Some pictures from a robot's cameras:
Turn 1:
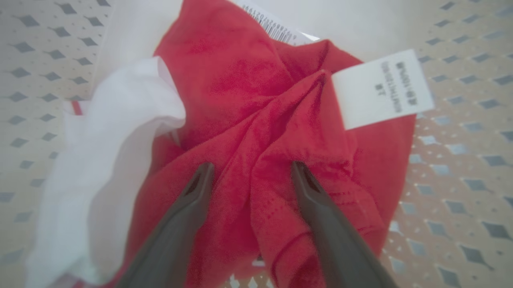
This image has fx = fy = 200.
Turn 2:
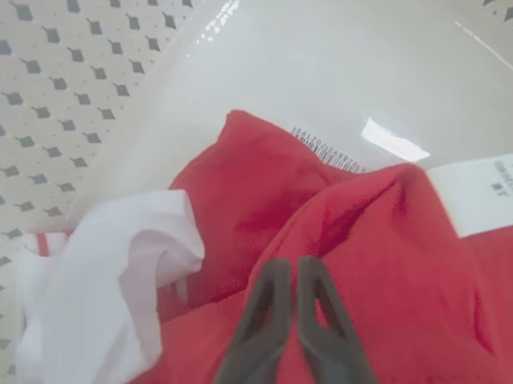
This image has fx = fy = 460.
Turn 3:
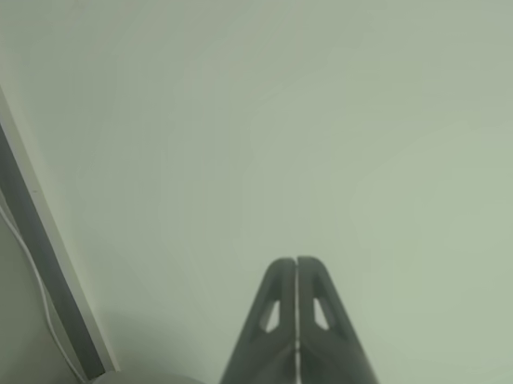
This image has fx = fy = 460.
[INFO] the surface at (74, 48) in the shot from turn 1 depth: 11.6 cm
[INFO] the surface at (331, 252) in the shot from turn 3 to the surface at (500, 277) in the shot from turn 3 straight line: 28.5 cm
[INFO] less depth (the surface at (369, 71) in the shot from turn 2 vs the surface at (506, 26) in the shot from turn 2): the surface at (506, 26) in the shot from turn 2
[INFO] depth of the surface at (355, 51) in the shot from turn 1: 15.7 cm
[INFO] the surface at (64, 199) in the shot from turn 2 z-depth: 22.1 cm
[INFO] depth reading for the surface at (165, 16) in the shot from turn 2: 22.0 cm
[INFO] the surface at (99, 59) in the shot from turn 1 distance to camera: 13.2 cm
